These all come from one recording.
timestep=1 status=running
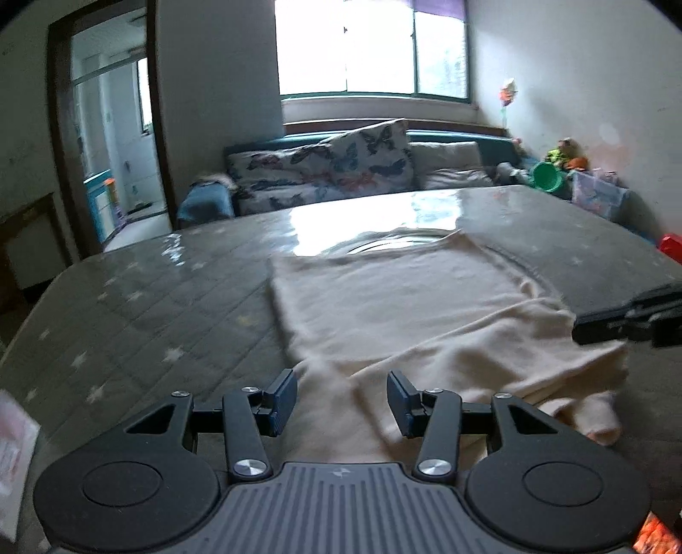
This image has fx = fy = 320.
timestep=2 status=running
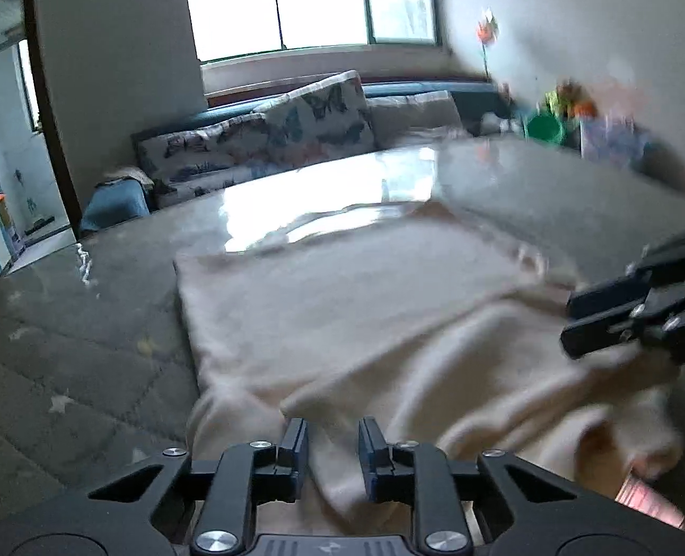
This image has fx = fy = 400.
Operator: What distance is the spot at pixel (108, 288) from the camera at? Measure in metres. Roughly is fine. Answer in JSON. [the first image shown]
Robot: {"value_m": 0.37}
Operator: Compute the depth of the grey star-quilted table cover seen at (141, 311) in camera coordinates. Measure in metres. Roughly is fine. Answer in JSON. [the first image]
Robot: {"value_m": 0.32}
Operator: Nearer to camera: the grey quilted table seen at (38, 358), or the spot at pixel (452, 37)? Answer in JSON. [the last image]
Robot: {"value": "grey quilted table seen at (38, 358)"}
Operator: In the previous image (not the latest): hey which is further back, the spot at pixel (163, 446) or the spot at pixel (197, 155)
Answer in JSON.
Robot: {"value": "spot at pixel (197, 155)"}
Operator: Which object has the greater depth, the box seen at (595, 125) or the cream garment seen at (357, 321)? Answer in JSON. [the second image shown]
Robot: {"value": "box"}
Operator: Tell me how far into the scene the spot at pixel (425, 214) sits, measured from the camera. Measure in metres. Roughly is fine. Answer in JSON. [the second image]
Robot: {"value_m": 0.41}
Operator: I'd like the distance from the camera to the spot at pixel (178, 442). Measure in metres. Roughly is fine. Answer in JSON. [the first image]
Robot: {"value_m": 0.07}
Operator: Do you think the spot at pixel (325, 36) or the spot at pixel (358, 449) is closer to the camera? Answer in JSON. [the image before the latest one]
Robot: {"value": "spot at pixel (358, 449)"}
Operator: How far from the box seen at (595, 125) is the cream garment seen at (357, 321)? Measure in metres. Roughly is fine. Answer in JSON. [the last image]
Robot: {"value_m": 2.22}
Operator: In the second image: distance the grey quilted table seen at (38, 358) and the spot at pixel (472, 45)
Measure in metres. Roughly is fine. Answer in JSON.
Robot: {"value_m": 3.36}
